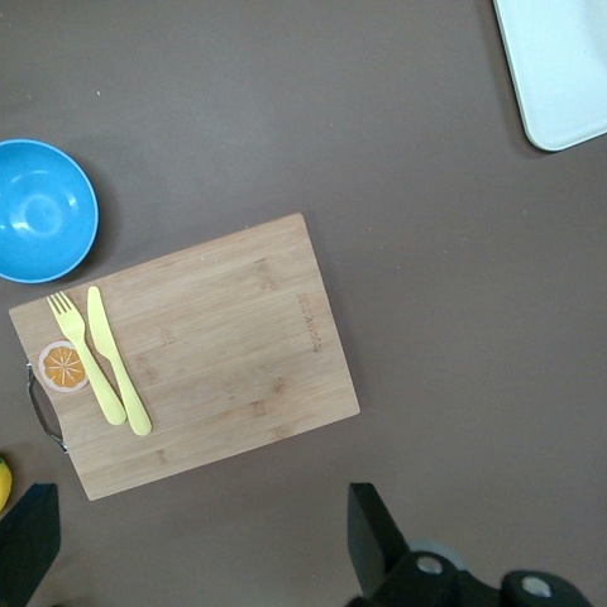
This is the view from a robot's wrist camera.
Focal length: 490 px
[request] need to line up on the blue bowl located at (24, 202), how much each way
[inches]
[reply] left 8.1, up 5.5
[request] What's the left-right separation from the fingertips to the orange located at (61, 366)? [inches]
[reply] left 7.0
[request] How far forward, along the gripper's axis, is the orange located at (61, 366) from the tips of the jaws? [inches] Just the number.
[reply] 14.2
